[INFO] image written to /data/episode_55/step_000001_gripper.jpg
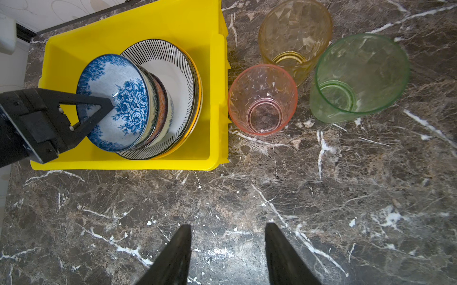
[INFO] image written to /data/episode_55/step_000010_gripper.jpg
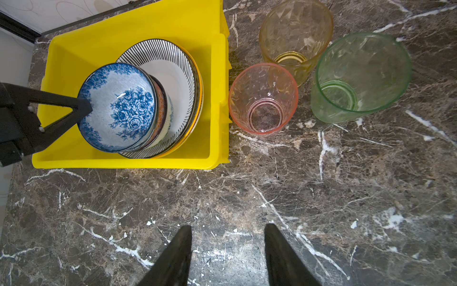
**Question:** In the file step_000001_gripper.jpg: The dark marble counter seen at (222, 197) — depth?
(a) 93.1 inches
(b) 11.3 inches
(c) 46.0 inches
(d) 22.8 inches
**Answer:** (b)

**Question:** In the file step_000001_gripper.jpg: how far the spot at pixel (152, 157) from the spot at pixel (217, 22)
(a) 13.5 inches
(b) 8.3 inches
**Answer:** (b)

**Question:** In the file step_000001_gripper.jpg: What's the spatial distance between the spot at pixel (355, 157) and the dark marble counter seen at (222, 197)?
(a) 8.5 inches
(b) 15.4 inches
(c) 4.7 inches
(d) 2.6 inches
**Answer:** (a)

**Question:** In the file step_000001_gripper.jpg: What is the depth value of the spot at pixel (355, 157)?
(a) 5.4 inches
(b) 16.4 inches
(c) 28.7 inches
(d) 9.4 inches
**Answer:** (d)

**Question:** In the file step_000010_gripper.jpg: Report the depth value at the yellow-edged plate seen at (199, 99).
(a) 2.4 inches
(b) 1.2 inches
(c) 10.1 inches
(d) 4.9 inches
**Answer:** (c)

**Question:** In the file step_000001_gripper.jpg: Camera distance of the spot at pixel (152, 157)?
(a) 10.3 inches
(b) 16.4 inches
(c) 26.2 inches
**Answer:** (a)

